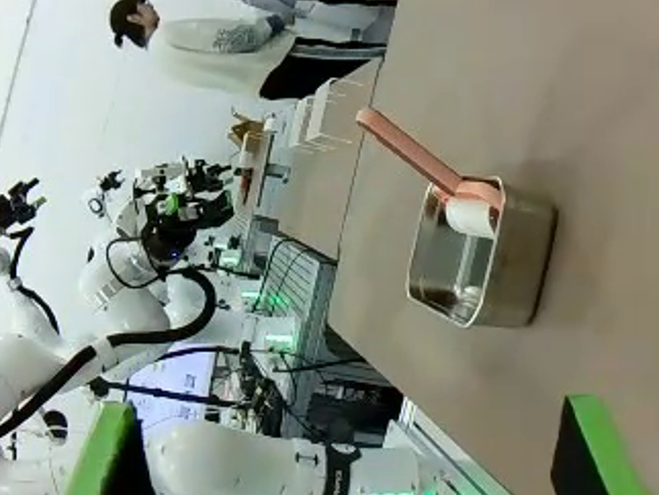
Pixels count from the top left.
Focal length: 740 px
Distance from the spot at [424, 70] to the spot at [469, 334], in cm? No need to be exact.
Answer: 45
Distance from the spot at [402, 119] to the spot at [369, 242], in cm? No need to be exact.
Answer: 19
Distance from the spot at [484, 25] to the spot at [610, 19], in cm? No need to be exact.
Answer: 28
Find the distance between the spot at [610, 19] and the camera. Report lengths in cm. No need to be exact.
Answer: 56
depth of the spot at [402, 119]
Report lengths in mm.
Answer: 1065
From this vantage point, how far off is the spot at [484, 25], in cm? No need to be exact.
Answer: 83
